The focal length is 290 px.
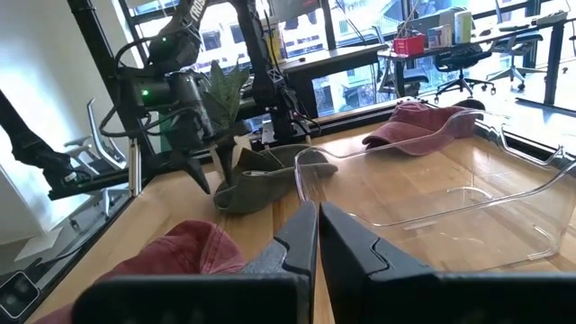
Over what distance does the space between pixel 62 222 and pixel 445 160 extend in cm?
372.2

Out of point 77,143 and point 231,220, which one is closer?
point 231,220

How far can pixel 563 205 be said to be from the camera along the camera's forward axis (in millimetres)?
342

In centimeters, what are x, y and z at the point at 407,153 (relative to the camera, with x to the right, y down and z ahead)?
(21.5, -1.8, 54.3)

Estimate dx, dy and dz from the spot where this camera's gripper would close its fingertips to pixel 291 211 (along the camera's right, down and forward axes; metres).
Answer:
(-0.012, 0.059, 0.355)

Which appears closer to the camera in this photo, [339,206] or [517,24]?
[339,206]

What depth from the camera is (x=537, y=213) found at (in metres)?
0.339

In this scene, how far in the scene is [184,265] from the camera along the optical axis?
0.327 m

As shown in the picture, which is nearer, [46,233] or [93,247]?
[93,247]

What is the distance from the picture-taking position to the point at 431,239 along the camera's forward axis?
1.108ft

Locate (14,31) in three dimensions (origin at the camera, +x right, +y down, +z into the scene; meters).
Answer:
(-2.529, -1.195, 2.630)

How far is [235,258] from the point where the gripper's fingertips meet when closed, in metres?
0.263

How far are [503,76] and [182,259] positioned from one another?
438.6 centimetres

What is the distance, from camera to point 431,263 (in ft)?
1.006

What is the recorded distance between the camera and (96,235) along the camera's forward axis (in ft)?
1.746

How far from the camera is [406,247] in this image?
33.5cm

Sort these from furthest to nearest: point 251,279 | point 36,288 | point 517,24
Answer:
1. point 517,24
2. point 36,288
3. point 251,279

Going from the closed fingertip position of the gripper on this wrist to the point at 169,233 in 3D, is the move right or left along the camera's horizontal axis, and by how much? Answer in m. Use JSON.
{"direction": "left", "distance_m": 0.168}

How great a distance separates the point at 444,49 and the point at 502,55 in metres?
1.711

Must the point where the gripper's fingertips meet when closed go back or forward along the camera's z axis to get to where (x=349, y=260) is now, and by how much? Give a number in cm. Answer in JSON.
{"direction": "back", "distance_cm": 4.1}

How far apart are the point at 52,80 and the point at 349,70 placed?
3166mm

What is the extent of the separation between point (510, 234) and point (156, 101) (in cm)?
51.0

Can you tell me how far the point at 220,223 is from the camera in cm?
47.8

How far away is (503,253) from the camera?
29.9cm

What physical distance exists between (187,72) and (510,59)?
167.64 inches

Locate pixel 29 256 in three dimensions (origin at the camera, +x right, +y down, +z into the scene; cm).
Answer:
(-233.1, 82.9, 254.8)

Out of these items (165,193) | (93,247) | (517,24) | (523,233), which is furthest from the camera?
(517,24)
